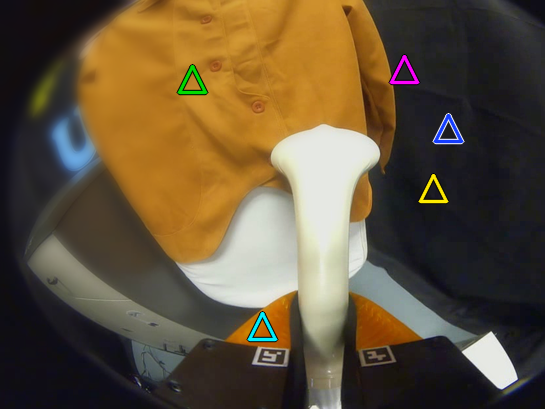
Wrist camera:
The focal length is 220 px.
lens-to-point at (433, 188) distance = 0.548m
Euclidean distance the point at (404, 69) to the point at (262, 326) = 0.766m
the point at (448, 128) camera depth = 0.410m
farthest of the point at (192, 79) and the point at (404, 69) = the point at (404, 69)
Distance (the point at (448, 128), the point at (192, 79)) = 0.615m
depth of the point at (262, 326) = 0.097m
